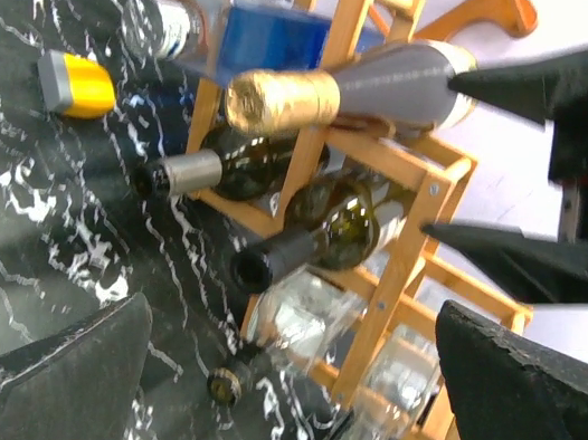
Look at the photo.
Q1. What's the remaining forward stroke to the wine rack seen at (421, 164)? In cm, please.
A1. 18.5 centimetres

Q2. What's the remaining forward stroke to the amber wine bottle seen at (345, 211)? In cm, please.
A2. 15.5 centimetres

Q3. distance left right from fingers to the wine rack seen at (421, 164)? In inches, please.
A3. 3.6 inches right

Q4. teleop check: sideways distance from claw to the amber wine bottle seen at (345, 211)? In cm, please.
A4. 3.7 centimetres right

